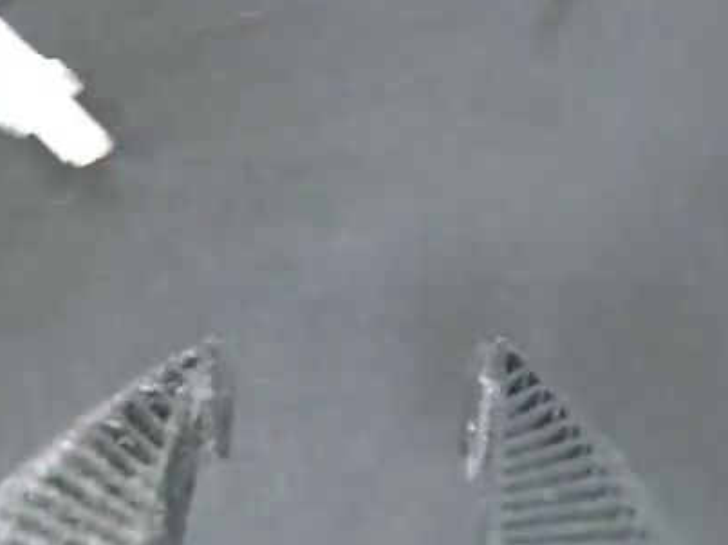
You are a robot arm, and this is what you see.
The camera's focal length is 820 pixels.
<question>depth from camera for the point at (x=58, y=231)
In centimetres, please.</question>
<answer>about 18.5 cm</answer>
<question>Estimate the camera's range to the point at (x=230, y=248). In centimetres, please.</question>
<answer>about 19.3 cm</answer>
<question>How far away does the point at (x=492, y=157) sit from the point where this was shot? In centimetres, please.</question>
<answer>about 20.3 cm</answer>
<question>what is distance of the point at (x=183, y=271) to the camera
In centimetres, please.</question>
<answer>about 19.1 cm</answer>
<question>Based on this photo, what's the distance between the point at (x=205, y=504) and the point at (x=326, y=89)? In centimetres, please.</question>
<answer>about 10.4 cm</answer>
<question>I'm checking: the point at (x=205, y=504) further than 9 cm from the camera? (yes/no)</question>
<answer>yes</answer>
